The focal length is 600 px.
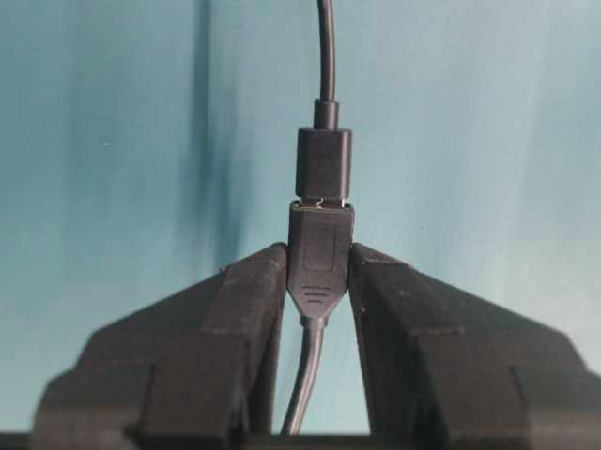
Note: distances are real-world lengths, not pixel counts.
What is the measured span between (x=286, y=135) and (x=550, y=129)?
9.0cm

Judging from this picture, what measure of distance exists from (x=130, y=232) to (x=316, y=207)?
0.06m

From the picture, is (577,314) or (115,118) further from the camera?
(577,314)

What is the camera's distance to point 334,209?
15.7 centimetres

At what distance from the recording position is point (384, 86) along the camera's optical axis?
0.594ft

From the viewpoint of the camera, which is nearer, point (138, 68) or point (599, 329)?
point (138, 68)

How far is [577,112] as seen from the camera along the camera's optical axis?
200 millimetres

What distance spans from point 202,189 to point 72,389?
0.11 metres

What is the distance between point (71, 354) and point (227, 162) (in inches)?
2.90

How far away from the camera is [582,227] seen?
212 mm

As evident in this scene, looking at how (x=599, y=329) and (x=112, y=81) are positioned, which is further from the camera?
(x=599, y=329)

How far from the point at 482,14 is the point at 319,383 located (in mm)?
131

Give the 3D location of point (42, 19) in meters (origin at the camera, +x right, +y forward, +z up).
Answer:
(-0.063, 0.152, 0.052)

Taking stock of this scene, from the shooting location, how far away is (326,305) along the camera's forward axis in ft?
0.53

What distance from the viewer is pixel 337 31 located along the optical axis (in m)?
0.17

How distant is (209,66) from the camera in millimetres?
167

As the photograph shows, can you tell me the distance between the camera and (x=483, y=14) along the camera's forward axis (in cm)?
18.4

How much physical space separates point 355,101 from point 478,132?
0.144 feet

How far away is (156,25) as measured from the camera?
0.526 ft

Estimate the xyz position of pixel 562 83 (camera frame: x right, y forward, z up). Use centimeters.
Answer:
(8.9, 19.6, 4.5)

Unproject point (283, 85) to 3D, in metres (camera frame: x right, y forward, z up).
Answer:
(-0.002, 0.174, 0.040)
